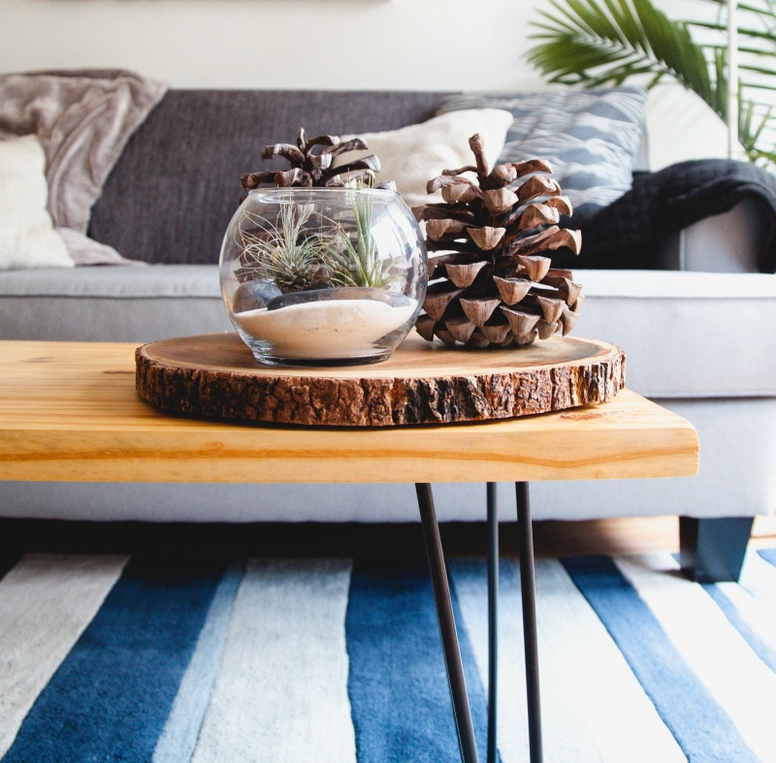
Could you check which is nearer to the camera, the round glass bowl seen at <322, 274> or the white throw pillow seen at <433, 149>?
I'd say the round glass bowl.
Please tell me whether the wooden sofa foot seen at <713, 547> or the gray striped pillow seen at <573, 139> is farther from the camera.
The gray striped pillow is the more distant one.
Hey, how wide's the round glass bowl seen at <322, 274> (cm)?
Maybe 15 centimeters.
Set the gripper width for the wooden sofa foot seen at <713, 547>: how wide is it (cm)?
Around 8 centimeters across.
